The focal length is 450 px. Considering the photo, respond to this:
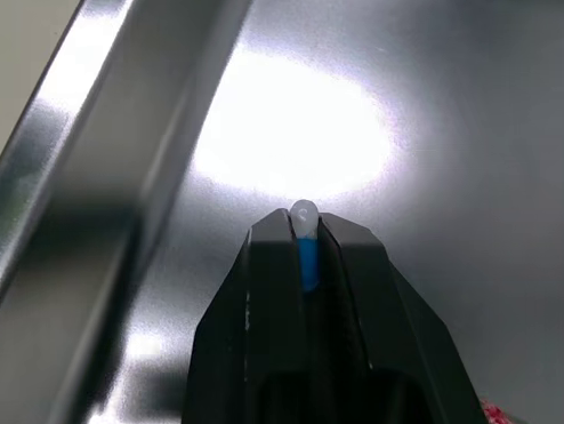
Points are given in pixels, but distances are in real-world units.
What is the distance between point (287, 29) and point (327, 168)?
0.040 metres

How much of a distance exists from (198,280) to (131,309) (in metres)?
0.015

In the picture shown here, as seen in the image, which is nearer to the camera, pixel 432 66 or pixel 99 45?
pixel 99 45

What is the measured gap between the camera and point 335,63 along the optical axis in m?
0.116

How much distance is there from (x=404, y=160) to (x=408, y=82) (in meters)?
0.021

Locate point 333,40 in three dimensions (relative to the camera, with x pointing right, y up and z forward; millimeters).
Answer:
(14, 45, 117)

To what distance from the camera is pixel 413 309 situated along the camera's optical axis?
0.070m

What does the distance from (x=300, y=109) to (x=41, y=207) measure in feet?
0.208

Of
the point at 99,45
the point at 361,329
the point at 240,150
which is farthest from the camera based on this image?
the point at 240,150

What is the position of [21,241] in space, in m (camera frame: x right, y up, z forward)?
(-0.045, -0.005, 0.076)

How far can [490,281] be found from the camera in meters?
0.103

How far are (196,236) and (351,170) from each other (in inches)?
1.58

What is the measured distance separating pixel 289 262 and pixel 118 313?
0.043 metres

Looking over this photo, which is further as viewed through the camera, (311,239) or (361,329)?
(311,239)

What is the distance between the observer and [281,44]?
0.116 m

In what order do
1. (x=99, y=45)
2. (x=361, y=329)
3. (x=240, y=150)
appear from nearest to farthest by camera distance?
(x=361, y=329) → (x=99, y=45) → (x=240, y=150)

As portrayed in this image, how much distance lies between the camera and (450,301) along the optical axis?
4.00 inches

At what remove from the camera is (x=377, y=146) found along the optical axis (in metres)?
0.111

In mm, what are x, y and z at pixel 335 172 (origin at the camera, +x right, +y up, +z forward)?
(13, 10, 109)

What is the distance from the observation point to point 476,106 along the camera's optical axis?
0.368 ft

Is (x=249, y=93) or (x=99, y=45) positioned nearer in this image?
(x=99, y=45)

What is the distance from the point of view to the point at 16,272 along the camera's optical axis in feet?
0.246

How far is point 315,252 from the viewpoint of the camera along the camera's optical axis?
0.314 ft
